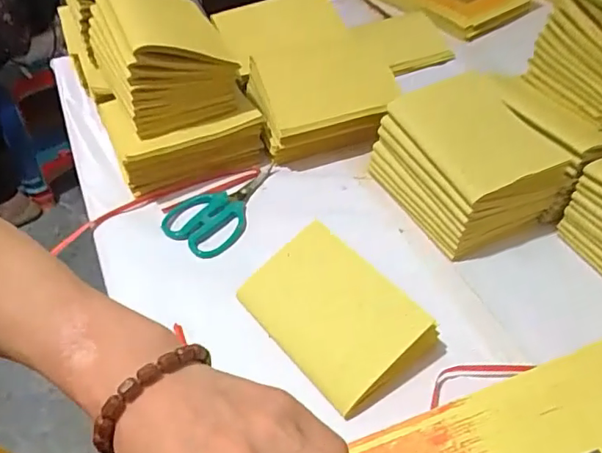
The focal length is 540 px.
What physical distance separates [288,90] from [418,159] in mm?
268

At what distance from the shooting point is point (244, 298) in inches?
20.71

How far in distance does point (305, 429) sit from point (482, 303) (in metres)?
0.38

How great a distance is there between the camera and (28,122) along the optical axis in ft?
5.41

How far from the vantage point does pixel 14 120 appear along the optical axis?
5.374ft

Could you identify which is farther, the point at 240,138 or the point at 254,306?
the point at 240,138

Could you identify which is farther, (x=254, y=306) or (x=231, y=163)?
(x=231, y=163)

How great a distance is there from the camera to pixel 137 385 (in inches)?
9.13

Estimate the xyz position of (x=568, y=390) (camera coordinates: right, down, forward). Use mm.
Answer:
(139, 85, 281)

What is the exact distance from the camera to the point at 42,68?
1594 mm

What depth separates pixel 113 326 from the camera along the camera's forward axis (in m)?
0.26

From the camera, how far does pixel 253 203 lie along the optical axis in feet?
2.10

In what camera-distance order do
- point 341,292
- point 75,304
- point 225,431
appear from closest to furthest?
point 225,431 → point 75,304 → point 341,292

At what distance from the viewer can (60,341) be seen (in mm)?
253

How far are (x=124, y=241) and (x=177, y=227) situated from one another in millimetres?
64

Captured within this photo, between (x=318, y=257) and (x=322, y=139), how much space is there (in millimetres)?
201

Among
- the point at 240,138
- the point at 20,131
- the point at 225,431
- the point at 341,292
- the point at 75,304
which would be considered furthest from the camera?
the point at 20,131

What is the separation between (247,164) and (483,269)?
0.31 meters

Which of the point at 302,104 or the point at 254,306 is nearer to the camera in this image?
the point at 254,306

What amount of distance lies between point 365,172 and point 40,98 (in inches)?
51.26

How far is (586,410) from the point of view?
274mm

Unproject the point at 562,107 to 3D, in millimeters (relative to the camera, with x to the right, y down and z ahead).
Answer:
(282, -128, 585)

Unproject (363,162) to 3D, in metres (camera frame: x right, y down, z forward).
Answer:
(0.078, -0.081, 0.680)
